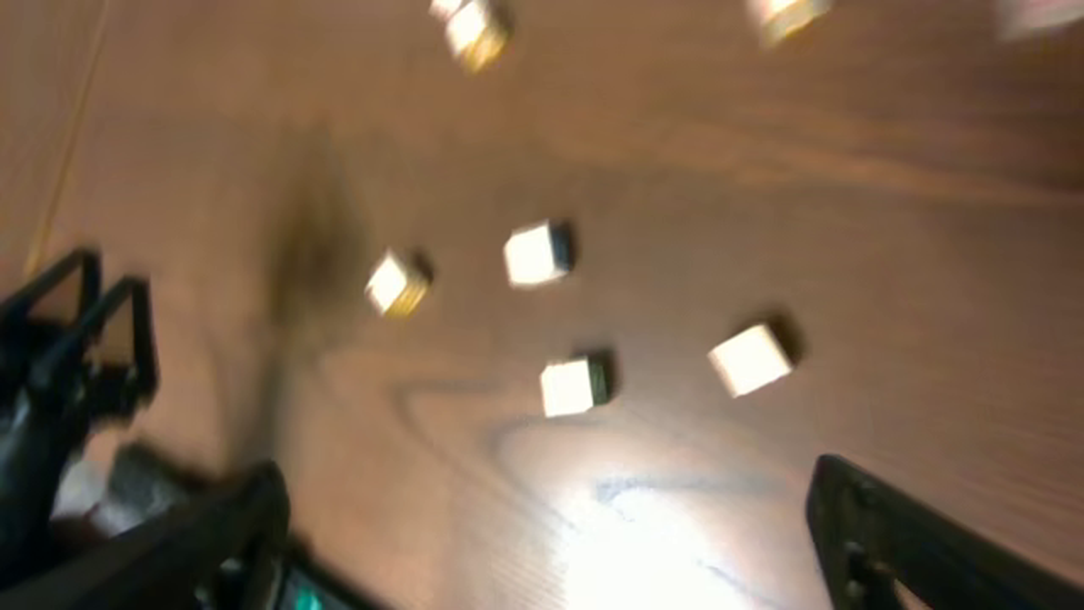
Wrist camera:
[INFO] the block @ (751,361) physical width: 1.4 inches
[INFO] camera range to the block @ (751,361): 12.1 inches
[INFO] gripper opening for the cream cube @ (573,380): 1.7 inches
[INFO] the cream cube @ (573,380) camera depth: 14.0 inches
